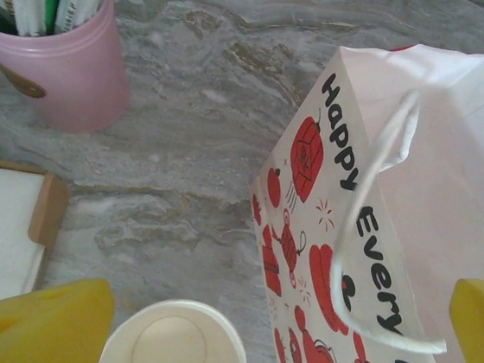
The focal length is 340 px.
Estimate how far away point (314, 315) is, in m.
0.243
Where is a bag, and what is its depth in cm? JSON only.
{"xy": [454, 209], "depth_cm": 25.6}
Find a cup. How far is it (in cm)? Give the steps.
Position in the image: (69, 73)
Edge pixels: (17, 89), (121, 56)
Size in the image = √((121 − 17)² + (89 − 56)²) = 109 px
Actual size ≈ 9.6 cm
Distance = focal length × actual size / size in the image = 340 × 9.6 / 109 = 29.9 cm
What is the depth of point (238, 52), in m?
0.480
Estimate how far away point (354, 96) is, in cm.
17.0
